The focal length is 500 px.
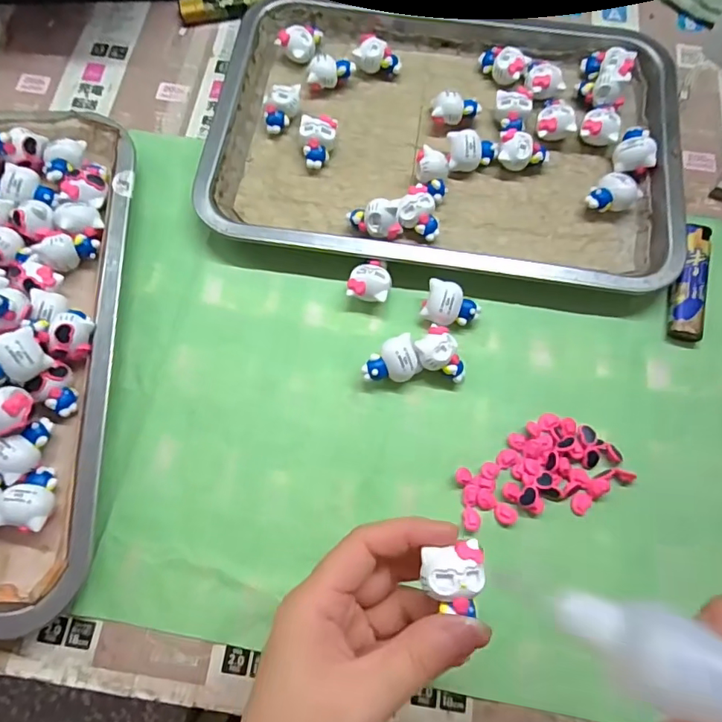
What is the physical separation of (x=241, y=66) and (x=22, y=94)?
163 mm

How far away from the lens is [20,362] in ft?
0.845

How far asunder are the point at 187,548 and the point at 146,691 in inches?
2.66

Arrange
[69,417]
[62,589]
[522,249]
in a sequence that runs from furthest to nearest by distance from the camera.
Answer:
[522,249], [69,417], [62,589]

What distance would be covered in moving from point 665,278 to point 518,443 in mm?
137

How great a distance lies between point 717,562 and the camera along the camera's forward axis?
0.270 metres

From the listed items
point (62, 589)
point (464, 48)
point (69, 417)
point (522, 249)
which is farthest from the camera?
point (464, 48)

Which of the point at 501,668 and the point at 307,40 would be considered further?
the point at 307,40

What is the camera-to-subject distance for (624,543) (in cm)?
27.3

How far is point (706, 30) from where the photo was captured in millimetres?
392

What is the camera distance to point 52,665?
251 mm

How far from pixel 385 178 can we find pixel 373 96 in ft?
0.241

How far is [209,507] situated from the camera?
0.909 ft

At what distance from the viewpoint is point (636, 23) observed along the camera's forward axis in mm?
400

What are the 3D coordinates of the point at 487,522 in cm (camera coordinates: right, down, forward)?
(6.9, 8.9, 27.5)

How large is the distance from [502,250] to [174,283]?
214 mm

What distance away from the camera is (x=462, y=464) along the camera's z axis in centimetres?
28.4

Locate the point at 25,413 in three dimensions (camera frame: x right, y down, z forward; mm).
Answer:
(-176, 27, 262)

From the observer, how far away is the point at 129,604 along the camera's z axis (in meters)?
0.262

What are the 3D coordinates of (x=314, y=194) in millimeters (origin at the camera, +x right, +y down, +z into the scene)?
(-32, -113, 340)

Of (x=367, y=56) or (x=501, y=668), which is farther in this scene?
(x=367, y=56)

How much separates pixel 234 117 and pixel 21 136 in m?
0.132

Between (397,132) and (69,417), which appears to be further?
(397,132)
